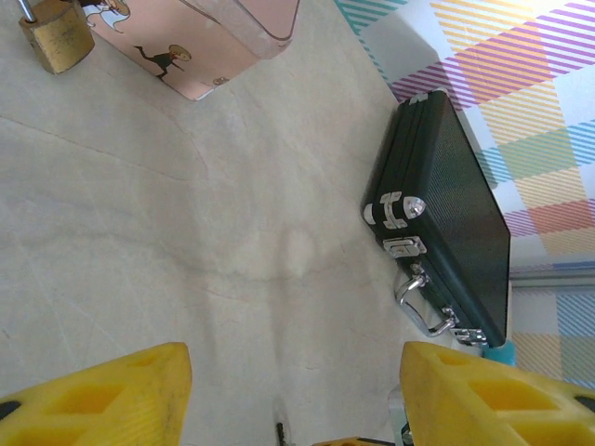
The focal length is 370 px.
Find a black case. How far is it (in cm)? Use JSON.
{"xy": [446, 213], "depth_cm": 38.7}
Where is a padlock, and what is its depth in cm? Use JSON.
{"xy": [56, 37], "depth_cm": 17.2}
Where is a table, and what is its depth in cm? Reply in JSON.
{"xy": [186, 232], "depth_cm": 23.2}
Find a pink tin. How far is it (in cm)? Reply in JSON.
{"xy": [215, 37], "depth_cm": 19.3}
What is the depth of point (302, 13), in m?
0.364
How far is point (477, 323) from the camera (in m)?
0.455
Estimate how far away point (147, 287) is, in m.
0.208
